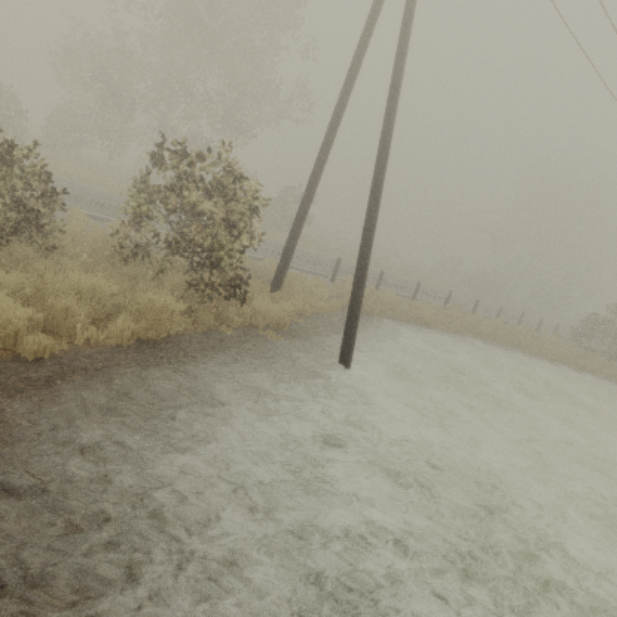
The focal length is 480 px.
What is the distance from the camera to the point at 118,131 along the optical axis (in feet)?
98.0

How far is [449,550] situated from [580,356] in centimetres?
2136

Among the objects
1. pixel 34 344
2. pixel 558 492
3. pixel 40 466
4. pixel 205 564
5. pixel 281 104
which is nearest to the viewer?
pixel 205 564

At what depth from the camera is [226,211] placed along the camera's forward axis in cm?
931

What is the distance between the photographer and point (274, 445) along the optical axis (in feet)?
19.0

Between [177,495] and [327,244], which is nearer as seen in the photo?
[177,495]

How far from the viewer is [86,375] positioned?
5.90m

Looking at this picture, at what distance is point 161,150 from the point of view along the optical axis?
974 cm

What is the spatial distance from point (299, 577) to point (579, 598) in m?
3.30

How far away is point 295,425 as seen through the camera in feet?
21.2

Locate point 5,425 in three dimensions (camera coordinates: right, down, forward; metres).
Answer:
(-2.71, 1.08, 4.53)

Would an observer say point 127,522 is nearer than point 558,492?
Yes

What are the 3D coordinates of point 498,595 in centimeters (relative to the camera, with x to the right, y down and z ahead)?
(190, 285, 442)

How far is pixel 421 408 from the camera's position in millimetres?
8988

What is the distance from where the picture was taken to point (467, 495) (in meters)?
6.20

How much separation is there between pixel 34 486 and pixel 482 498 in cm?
527

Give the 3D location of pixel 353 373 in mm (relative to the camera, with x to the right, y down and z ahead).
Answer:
(943, 1349, 9522)

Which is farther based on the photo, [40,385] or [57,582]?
[40,385]

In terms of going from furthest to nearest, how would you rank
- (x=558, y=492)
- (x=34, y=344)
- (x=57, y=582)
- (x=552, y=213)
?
(x=552, y=213) > (x=558, y=492) > (x=34, y=344) > (x=57, y=582)

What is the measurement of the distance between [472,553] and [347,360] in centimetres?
506

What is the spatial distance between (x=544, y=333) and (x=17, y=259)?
25956mm

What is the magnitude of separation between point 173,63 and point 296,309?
22849 mm
